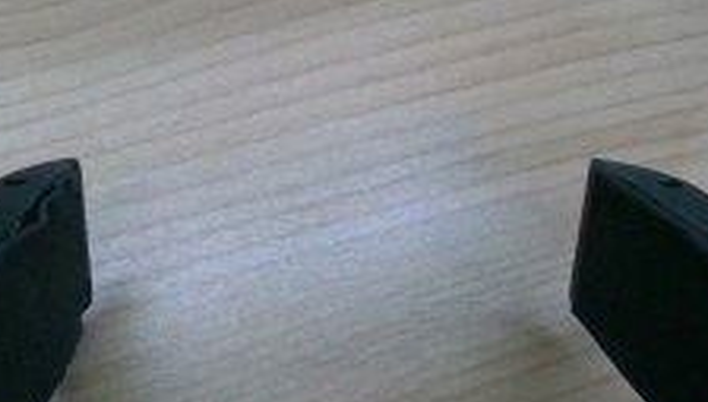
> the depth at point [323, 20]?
13.9 cm
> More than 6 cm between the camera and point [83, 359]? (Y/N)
Y
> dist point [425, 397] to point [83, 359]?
5.2 cm
